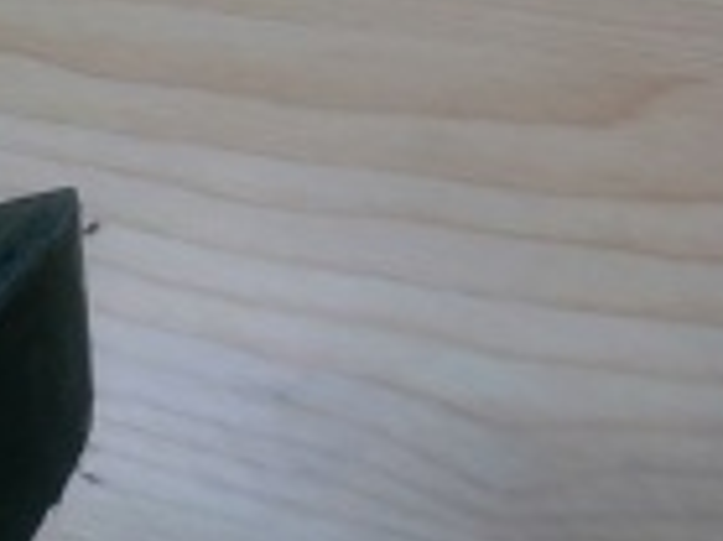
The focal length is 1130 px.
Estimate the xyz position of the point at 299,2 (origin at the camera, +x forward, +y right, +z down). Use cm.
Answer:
(19.9, -1.1, -4.8)

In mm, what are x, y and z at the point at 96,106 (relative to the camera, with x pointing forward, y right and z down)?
(189, -44, -28)

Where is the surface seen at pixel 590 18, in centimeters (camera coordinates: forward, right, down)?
(18.7, 3.9, -4.3)

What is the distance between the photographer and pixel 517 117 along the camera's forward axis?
0.17m

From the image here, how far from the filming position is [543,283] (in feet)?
0.51

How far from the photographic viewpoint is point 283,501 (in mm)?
141

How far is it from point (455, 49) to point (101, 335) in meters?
0.07

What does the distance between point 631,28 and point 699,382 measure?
2.70 inches

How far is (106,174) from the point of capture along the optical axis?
0.18 metres

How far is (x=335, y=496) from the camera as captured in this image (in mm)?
140

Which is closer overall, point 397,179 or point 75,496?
point 75,496

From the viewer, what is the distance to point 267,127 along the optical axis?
181mm

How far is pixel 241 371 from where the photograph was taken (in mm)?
153

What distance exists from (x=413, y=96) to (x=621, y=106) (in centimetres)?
3.3

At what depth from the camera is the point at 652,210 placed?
0.16 m

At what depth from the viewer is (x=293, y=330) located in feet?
0.51

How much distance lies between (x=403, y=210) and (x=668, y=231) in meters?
0.04

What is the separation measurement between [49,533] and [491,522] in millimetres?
54
